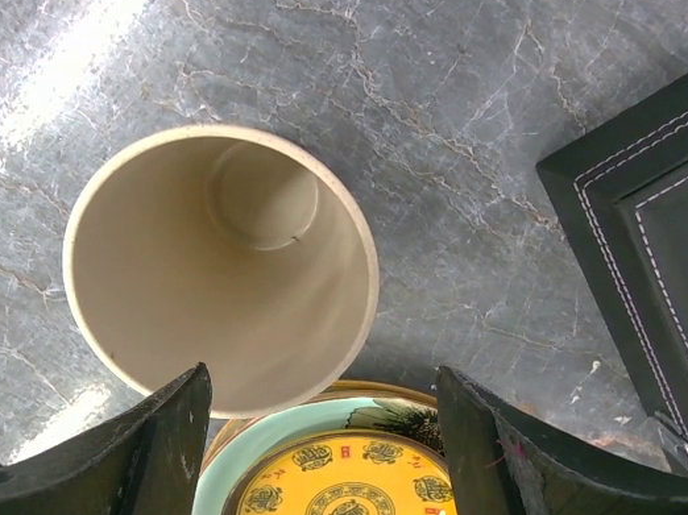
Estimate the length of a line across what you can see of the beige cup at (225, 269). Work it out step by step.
Actual span: about 8.4 cm
Opposite edges: (71, 220), (373, 317)
Span in the image = sqrt((373 - 71)^2 + (317 - 220)^2) = 317 px
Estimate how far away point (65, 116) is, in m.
0.24
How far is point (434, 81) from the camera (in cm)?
24.1
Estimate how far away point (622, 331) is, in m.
0.27
